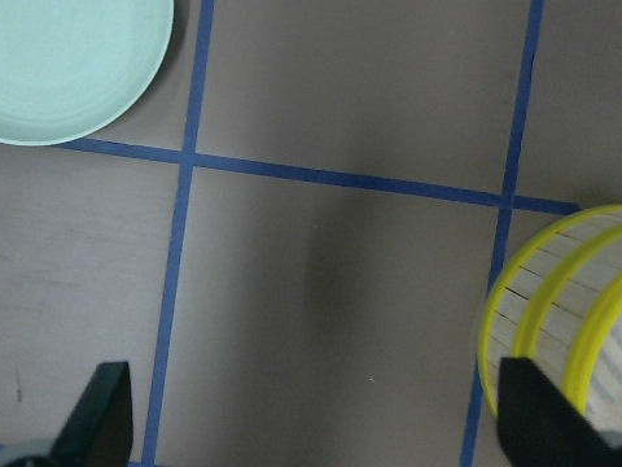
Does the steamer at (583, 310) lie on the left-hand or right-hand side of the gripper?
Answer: Right.
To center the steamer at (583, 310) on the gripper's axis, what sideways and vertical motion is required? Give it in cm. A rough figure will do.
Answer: 17 cm right, 5 cm down.
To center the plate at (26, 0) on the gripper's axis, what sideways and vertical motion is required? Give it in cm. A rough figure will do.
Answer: 19 cm left, 14 cm up.
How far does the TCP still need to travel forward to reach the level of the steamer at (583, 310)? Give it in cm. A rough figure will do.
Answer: 18 cm.
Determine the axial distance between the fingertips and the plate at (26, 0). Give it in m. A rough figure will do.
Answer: 0.30 m.
